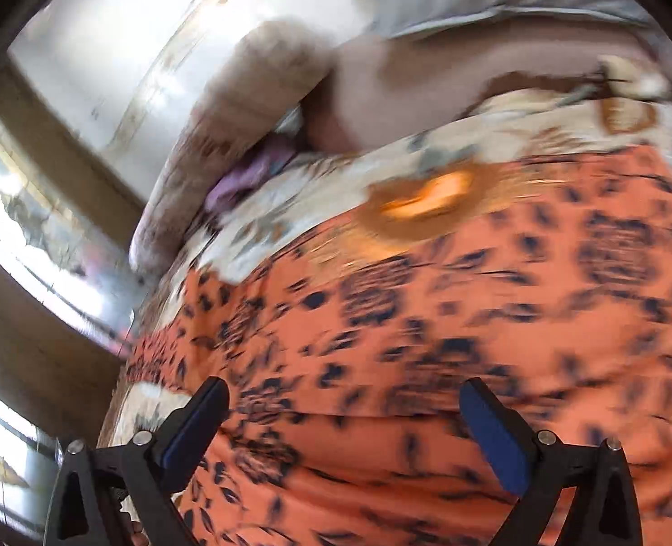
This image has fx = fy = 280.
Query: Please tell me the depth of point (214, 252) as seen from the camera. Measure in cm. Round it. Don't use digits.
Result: Forty-six centimetres
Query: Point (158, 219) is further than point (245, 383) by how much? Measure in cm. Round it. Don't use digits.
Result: Thirty centimetres
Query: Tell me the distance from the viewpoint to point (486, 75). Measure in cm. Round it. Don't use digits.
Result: Twenty-nine centimetres
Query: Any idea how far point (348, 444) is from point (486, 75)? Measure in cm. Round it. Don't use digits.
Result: Forty-seven centimetres
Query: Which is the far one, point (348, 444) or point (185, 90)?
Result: Point (185, 90)
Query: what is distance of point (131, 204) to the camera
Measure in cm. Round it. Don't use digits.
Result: Ninety centimetres
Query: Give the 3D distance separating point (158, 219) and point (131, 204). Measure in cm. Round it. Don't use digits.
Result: Sixty-two centimetres
